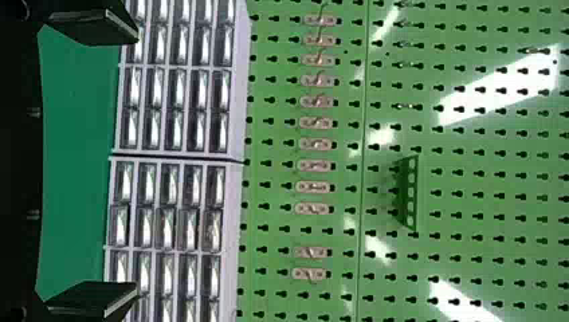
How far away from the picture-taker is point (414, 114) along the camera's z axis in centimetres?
67.7

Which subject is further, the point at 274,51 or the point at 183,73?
the point at 274,51

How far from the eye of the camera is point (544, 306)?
2.170 ft

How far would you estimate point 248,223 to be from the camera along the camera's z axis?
26.37 inches

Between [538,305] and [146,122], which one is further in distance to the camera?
[538,305]

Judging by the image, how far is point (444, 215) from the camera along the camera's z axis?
2.183 feet

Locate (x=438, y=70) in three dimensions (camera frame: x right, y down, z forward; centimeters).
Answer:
(36.0, -22.1, 68.0)

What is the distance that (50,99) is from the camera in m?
0.397

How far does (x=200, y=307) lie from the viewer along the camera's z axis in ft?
1.672

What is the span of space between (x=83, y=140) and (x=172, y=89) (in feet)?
0.558

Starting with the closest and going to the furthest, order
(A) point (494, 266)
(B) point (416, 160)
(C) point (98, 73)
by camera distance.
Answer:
(C) point (98, 73)
(B) point (416, 160)
(A) point (494, 266)

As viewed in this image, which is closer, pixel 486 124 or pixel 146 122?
pixel 146 122

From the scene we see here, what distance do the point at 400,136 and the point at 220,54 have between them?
0.435m

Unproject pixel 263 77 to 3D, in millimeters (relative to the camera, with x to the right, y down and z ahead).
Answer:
(-53, -205, 685)

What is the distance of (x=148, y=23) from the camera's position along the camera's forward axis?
1.758 feet

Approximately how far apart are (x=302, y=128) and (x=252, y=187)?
0.589 feet

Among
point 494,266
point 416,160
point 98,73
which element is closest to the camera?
point 98,73

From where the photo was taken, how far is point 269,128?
0.680 m

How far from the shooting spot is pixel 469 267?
25.98 inches

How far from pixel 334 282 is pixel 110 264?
46.0 centimetres

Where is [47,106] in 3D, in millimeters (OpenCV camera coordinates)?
(-327, -79, 393)

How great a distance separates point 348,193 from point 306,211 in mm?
104

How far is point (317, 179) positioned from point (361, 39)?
1.142 ft
